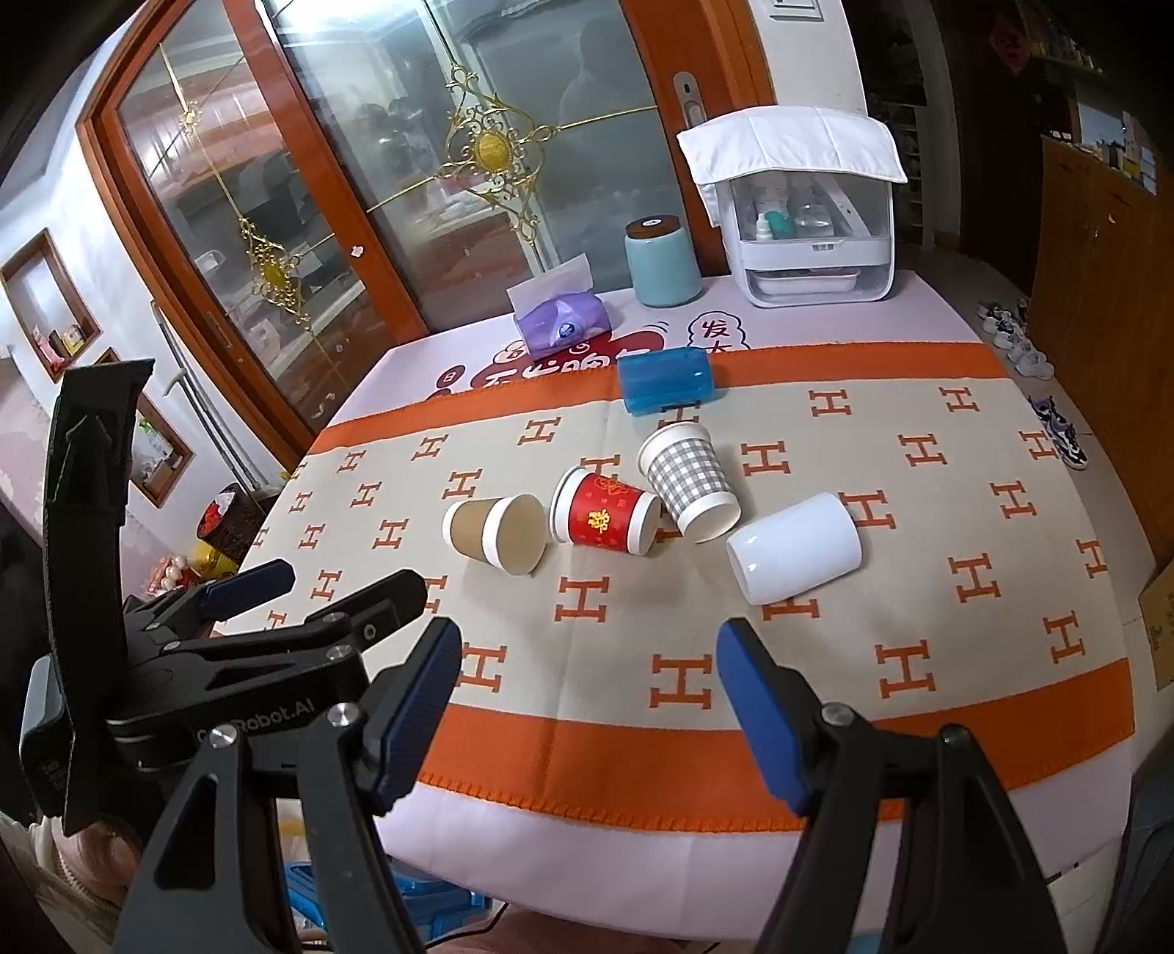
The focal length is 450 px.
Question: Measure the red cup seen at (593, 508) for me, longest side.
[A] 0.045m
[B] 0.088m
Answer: B

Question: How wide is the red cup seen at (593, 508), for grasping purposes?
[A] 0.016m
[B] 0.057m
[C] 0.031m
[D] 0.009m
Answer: B

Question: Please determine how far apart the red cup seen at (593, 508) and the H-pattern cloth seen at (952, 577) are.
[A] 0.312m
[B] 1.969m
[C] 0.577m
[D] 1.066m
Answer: A

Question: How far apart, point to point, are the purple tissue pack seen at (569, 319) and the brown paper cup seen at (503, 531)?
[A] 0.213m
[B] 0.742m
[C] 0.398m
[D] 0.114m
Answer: C

